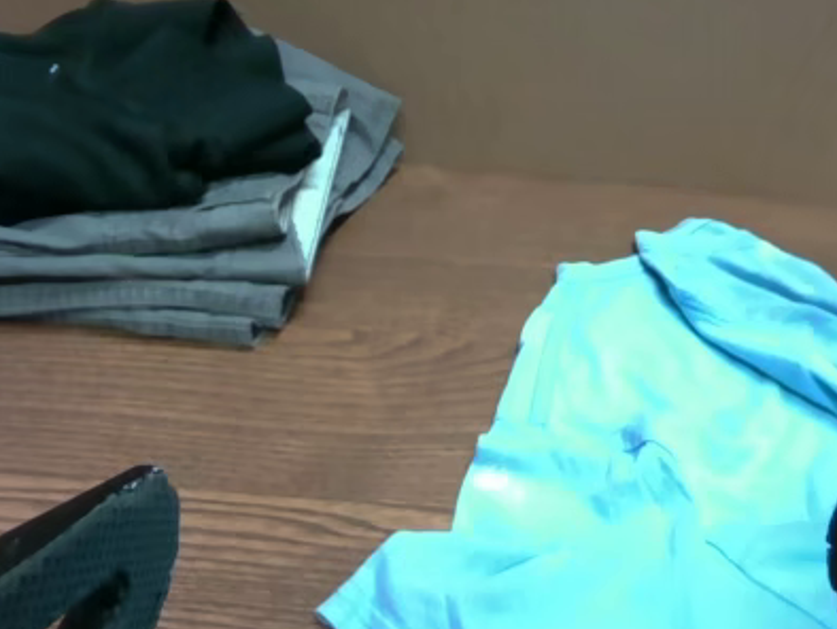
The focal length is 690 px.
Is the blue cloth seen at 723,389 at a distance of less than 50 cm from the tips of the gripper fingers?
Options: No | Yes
Yes
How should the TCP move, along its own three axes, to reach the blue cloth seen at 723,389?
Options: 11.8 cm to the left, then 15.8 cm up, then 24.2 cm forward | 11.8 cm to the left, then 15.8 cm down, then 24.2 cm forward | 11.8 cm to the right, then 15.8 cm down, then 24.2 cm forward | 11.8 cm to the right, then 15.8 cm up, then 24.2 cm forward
11.8 cm to the right, then 15.8 cm down, then 24.2 cm forward
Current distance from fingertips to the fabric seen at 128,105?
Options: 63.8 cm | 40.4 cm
40.4 cm
